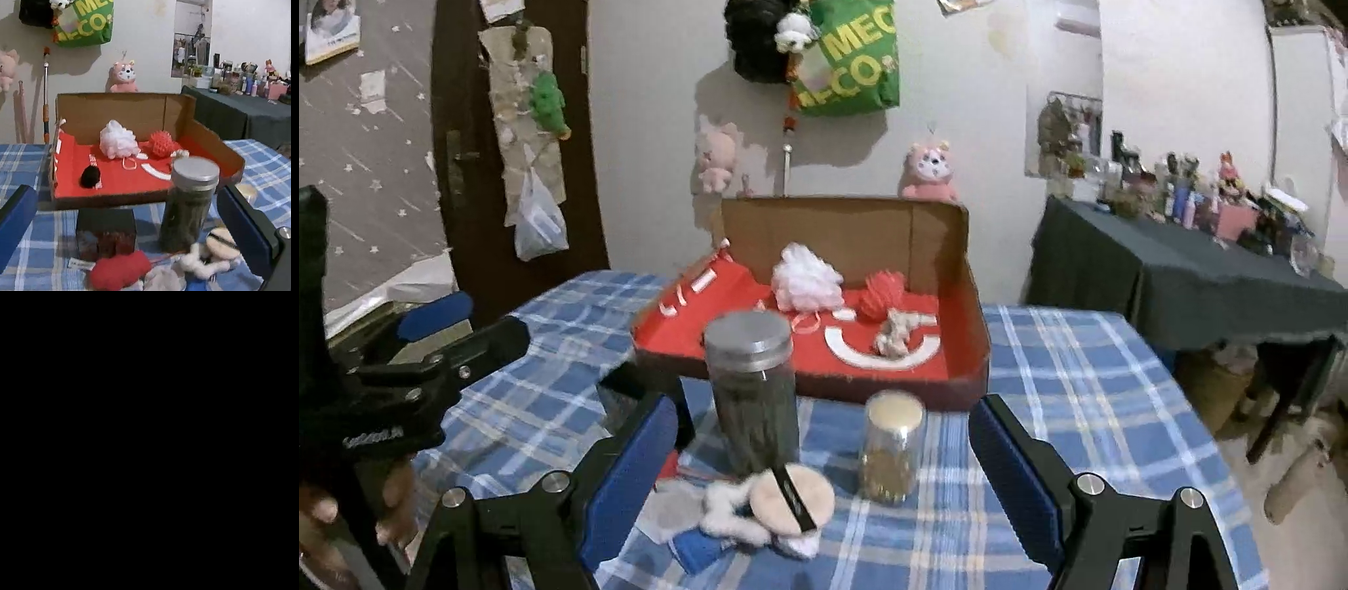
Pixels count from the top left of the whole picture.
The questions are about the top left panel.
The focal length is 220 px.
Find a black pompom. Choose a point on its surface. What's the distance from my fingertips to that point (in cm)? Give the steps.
Where the fingertips would meet: at (126, 180), depth ≈ 13.1 cm
Black pompom: at (90, 176), depth ≈ 38.4 cm
Ahead = object depth - fingertip depth = 38.4 - 13.1 = 25.3 cm
Right of the fingertips ≈ -6.5 cm
Down from the fingertips ≈ 6.0 cm
Straight-line distance = sqrt(ahead^2 + right^2 + down^2) = sqrt(25.3^2 + (-6.5)^2 + 6.0^2) = 26.8 cm
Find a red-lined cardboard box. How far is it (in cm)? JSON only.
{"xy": [215, 153], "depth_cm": 47.3}
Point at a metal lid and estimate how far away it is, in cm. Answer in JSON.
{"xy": [195, 168], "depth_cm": 24.2}
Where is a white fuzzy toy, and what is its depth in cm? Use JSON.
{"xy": [201, 261], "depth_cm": 22.1}
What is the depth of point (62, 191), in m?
0.34
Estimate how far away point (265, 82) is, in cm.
135.4
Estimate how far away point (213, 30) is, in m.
1.41
